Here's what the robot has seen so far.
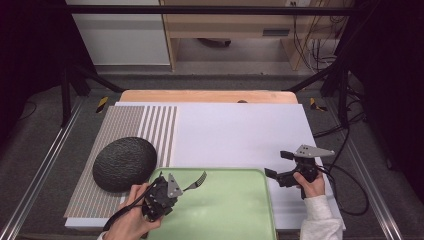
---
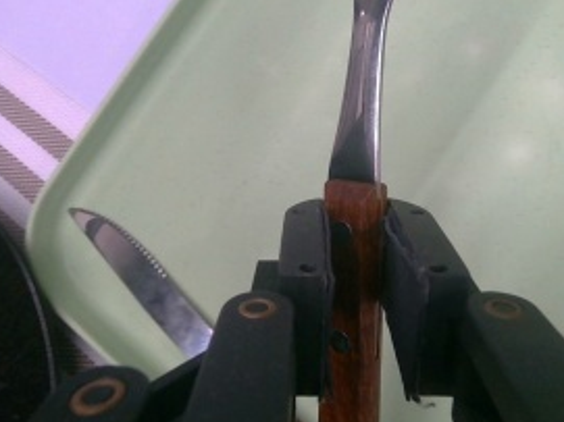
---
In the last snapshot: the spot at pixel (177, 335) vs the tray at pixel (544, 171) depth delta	2.5 cm.
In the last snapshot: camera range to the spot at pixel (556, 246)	15.0 cm.
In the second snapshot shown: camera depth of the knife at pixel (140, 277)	18.6 cm.
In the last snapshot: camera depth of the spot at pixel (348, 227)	9.3 cm.
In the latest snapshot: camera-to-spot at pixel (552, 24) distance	16.0 cm.
